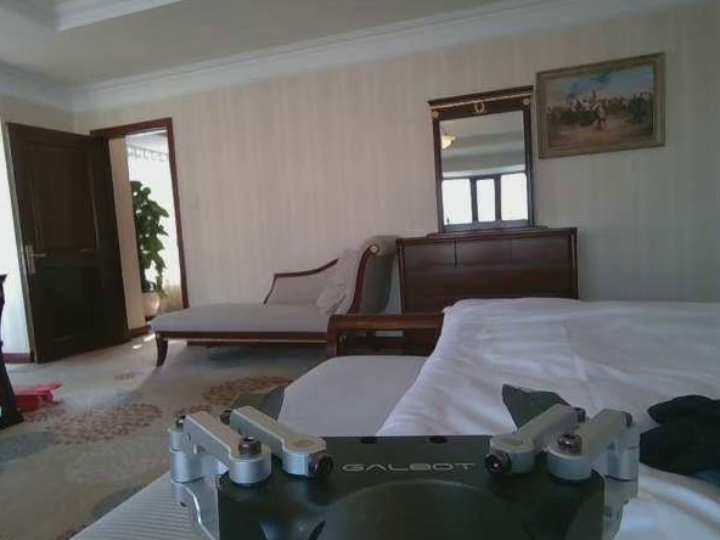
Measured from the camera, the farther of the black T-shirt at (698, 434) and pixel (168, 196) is pixel (168, 196).
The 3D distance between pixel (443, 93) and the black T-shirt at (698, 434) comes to 11.5 ft.
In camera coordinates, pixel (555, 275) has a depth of 9.9 ft.
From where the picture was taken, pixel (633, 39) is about 10.5 ft away.
